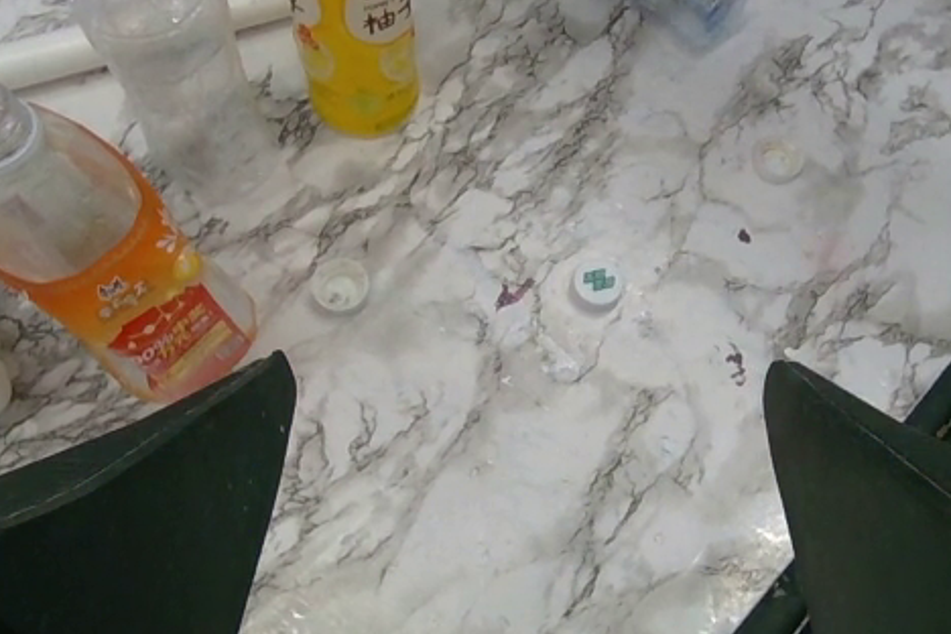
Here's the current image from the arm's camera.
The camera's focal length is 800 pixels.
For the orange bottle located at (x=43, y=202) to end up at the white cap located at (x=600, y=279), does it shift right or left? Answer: right
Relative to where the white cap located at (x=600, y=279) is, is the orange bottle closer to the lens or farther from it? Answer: closer
